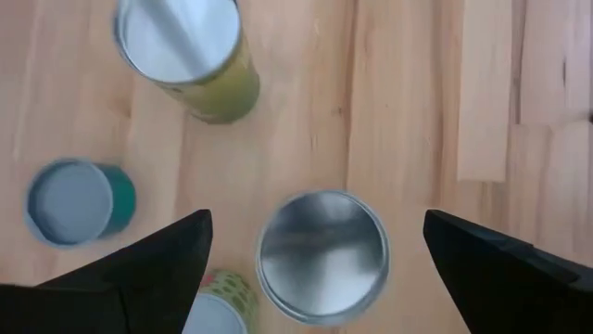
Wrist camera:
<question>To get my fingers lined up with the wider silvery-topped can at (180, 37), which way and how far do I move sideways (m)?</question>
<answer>0.071 m left</answer>
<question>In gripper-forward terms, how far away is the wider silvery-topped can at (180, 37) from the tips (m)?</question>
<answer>0.075 m</answer>
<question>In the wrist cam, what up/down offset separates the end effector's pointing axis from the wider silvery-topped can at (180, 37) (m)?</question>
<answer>0.065 m up</answer>
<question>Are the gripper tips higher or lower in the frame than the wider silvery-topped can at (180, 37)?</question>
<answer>lower</answer>
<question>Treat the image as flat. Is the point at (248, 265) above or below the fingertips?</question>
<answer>below</answer>
